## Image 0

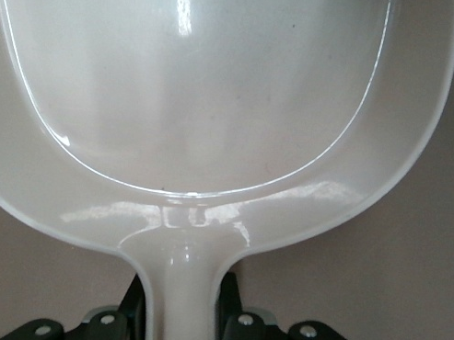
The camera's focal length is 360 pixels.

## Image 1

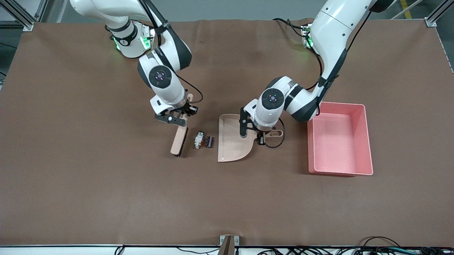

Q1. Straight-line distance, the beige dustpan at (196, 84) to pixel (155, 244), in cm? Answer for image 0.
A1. 8.9 centimeters

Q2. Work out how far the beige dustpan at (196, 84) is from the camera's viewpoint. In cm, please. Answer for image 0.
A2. 19.4 centimeters

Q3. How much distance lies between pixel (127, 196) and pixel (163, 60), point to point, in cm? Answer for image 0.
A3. 7.6 centimeters

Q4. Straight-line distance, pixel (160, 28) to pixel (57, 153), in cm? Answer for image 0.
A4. 8.8 centimeters

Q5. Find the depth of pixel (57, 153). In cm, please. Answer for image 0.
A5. 19.0 centimeters

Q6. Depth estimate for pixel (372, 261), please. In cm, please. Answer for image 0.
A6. 20.8 centimeters

